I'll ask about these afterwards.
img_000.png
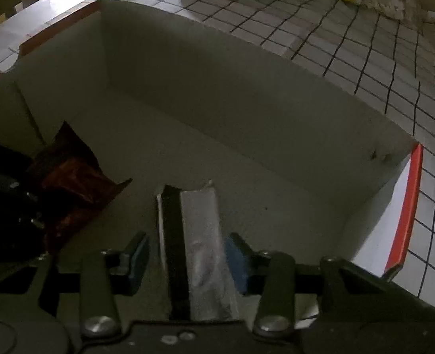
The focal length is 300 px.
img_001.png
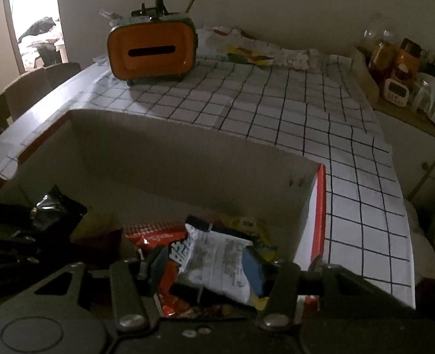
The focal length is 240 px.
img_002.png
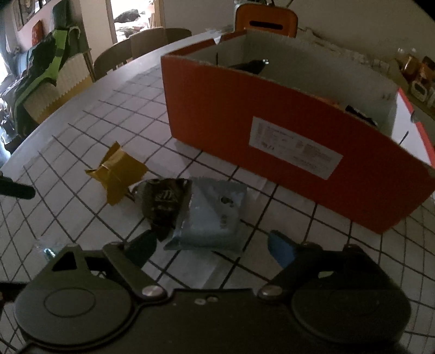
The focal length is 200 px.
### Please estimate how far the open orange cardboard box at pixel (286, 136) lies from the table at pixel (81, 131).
about 299 mm

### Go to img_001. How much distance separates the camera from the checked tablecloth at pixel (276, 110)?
about 452 mm

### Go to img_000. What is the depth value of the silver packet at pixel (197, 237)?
about 199 mm

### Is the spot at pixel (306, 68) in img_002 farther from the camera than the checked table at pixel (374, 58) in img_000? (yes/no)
no

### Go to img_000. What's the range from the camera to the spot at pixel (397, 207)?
about 143 mm

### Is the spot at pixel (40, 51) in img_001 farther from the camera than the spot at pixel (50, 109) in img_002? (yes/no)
yes

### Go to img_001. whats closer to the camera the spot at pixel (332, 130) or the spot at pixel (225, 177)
the spot at pixel (225, 177)

